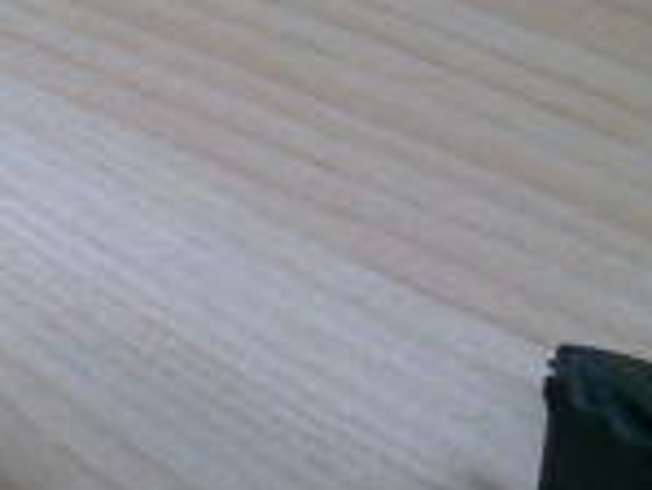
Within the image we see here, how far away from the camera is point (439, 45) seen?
15.5 centimetres

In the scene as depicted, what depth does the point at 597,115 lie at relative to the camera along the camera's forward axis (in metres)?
0.15

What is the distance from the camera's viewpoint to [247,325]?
121mm

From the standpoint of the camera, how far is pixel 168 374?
0.377ft

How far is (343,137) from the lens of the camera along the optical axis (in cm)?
14.1

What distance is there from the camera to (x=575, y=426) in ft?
0.28

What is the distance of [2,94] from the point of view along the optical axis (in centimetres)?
13.7

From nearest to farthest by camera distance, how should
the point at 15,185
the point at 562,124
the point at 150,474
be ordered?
the point at 150,474 < the point at 15,185 < the point at 562,124

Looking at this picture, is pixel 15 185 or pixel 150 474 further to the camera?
pixel 15 185

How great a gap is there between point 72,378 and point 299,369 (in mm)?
28

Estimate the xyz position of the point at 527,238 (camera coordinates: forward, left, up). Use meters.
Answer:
(0.136, -0.026, 0.001)

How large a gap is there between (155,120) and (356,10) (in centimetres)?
3.9

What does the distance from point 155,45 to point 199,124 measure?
0.056 feet

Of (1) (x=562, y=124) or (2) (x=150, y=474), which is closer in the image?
(2) (x=150, y=474)

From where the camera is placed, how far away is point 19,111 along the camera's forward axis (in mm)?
135

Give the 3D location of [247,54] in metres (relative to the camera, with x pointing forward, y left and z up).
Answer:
(0.148, 0.012, 0.029)

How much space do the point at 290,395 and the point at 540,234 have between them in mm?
43

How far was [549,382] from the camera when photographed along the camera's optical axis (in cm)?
9.2

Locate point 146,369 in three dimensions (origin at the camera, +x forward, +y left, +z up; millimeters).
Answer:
(115, 22, -15)

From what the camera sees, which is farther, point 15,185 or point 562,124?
point 562,124

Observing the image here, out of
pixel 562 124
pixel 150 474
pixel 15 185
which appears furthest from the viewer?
pixel 562 124
